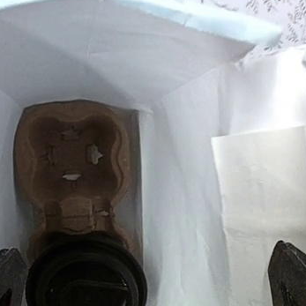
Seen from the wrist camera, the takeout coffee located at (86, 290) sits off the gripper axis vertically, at 3.8 in down.
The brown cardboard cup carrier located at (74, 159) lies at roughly 11.0 in from the camera.
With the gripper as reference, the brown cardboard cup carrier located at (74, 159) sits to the left.
